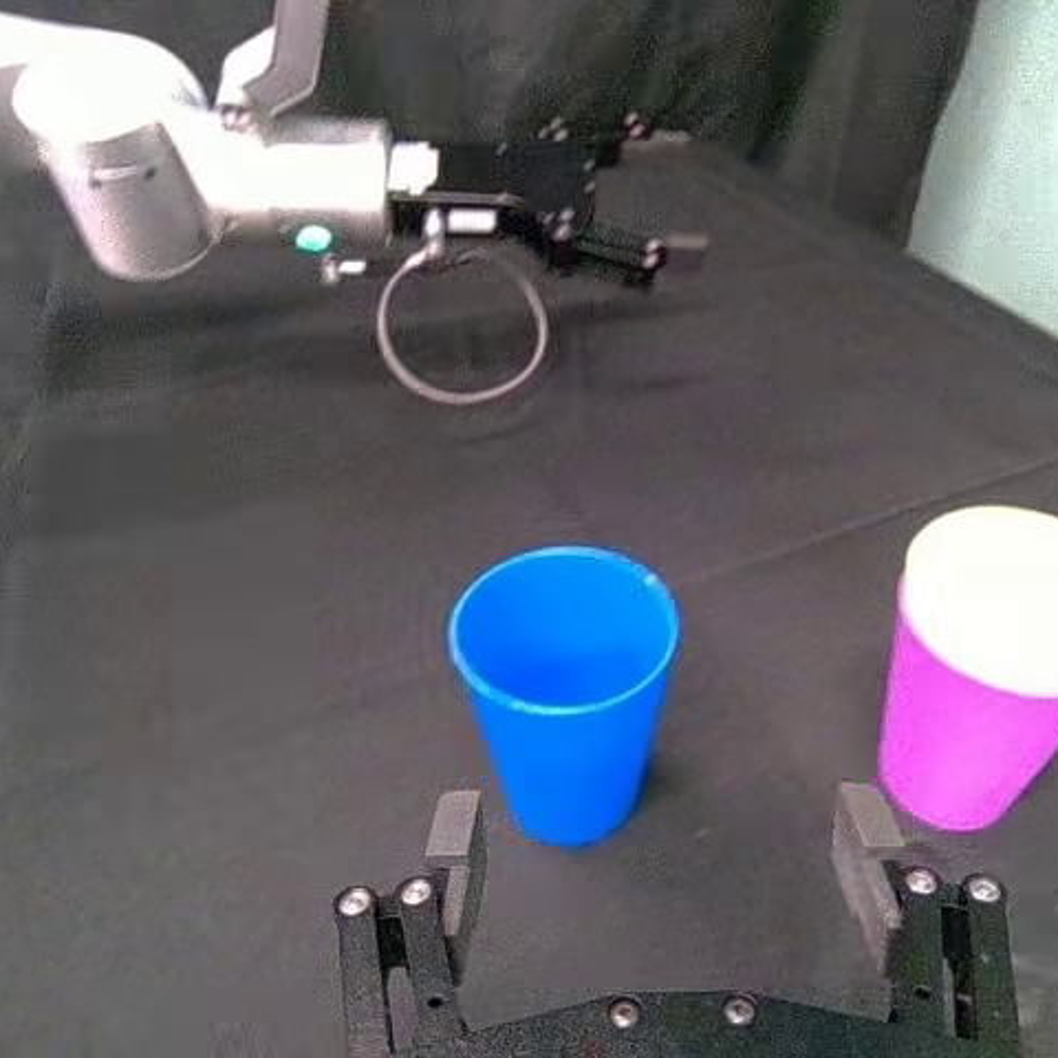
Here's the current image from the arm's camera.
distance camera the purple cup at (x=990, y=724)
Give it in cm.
Depth: 23.6 cm.
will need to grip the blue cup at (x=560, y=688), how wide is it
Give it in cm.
Roughly 5.8 cm.
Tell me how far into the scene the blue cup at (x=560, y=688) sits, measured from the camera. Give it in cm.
Estimated at 29.6 cm.
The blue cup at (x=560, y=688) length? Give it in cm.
Best guess, 8.9 cm.
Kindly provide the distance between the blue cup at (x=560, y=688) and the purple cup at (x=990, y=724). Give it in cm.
Approximately 13.5 cm.
